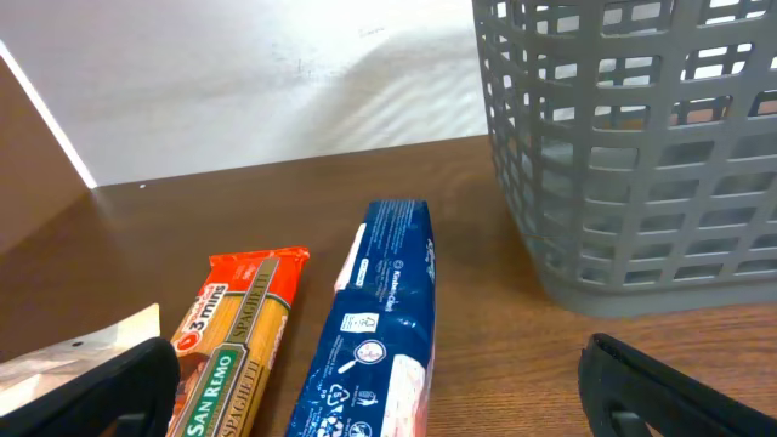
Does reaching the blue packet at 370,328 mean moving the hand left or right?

left

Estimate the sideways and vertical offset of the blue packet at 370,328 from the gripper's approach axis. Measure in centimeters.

left by 1.0; down by 8.7

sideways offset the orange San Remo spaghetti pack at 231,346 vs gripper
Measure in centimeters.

left by 11.6

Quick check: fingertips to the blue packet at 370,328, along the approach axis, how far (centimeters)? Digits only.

10.8

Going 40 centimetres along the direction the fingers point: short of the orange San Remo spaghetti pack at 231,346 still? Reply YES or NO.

NO

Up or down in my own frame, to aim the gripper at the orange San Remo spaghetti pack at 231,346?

down

